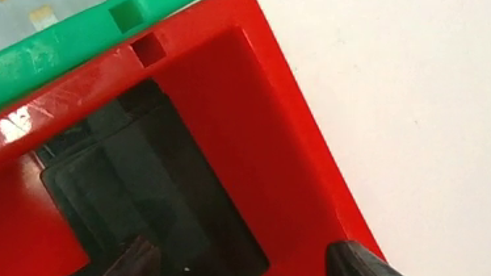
Side of the red bin at (294, 149) the gripper is on (as seen in the image): left
Looking at the gripper, you'd find the black credit card off to the left in this shot.
In this shot, the vertical image direction of the black credit card with respect to the red bin at (294, 149) is down.
